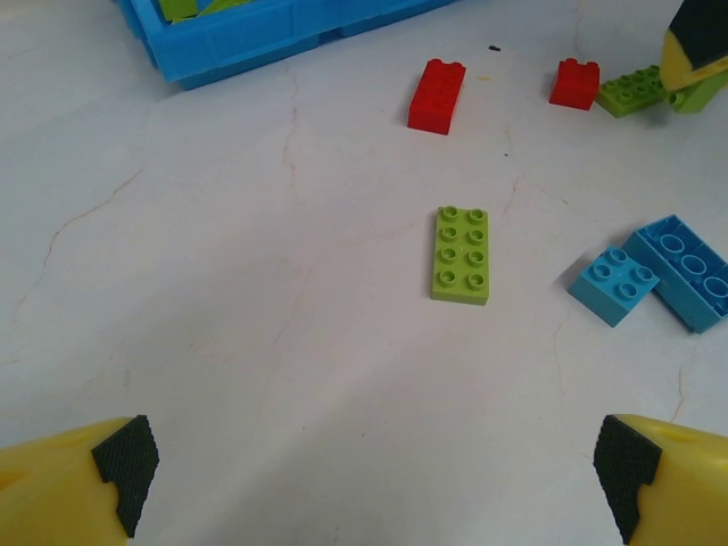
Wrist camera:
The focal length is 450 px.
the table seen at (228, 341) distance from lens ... 24 cm
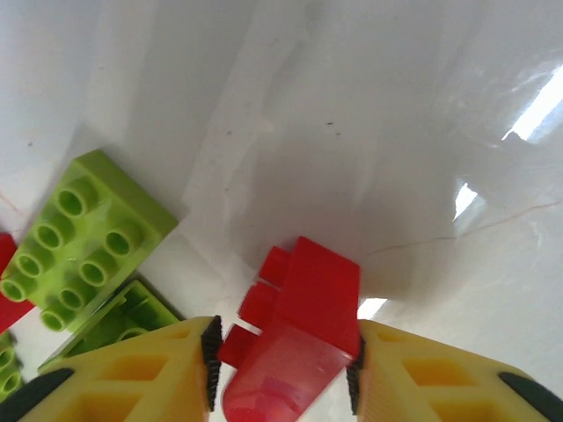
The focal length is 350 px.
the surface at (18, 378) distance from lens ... 15 cm
